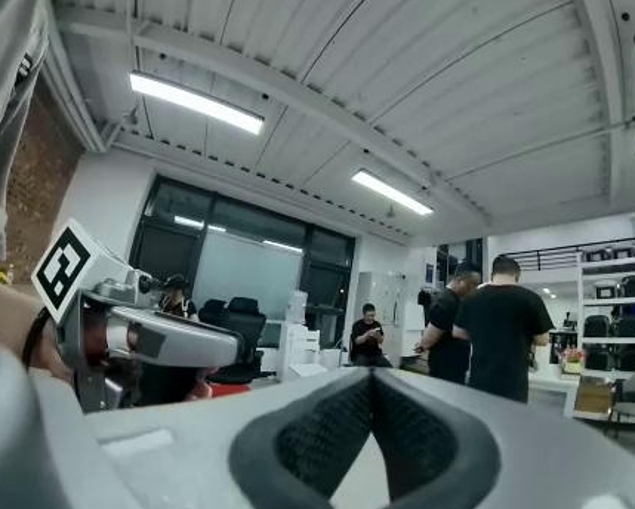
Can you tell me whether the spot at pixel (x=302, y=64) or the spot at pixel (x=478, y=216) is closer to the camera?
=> the spot at pixel (x=302, y=64)
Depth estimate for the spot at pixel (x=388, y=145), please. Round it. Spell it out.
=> two hundred five centimetres
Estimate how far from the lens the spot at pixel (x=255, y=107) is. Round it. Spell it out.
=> two hundred four centimetres
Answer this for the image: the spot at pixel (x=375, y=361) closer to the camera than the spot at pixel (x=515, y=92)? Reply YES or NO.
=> NO
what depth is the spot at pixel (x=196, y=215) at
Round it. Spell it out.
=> three hundred forty-one centimetres
